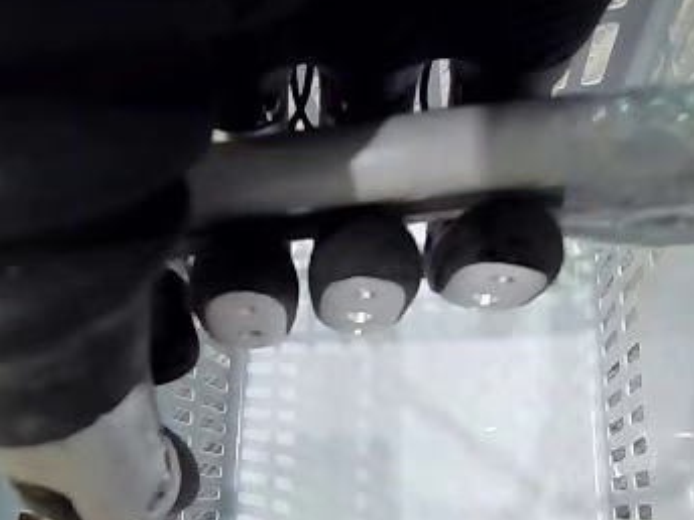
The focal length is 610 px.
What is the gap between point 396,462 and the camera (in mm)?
335

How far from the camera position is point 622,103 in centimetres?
8.9

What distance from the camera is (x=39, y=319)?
5.6cm

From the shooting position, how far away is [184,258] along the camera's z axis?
3.79 inches

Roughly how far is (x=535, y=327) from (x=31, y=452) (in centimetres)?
30.9

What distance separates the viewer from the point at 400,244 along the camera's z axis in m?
0.091

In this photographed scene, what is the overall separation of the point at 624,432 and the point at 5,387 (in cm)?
29.1

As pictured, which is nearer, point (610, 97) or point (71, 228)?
point (71, 228)

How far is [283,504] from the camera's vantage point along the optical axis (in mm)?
333

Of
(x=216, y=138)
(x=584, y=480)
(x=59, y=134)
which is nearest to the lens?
(x=59, y=134)

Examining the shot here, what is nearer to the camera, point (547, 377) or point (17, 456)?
point (17, 456)

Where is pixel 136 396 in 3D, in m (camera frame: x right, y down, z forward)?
(-0.026, 0.017, 0.072)

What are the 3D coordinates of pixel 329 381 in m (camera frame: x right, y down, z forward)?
(-0.010, 0.071, 0.356)

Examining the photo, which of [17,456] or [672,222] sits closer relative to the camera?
[17,456]

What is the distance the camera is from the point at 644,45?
9.31 inches

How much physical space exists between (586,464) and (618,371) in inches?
2.07

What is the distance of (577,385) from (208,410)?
0.192 m

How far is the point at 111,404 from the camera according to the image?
68 millimetres

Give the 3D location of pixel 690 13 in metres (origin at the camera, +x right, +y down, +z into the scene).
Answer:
(0.096, -0.069, 0.209)

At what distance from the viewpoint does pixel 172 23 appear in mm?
56

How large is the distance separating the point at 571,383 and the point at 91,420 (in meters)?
0.306

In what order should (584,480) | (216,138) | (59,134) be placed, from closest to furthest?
1. (59,134)
2. (216,138)
3. (584,480)

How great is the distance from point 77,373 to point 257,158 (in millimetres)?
37
